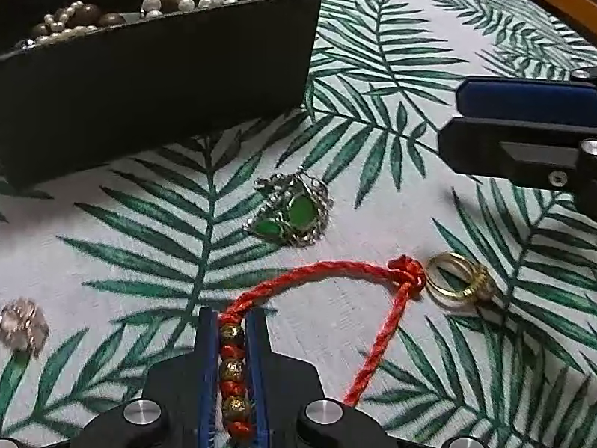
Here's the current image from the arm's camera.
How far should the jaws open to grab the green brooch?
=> 23 millimeters
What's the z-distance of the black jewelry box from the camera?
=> 145 millimeters
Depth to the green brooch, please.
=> 154 millimeters
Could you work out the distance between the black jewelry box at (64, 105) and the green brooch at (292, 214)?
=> 85 millimeters
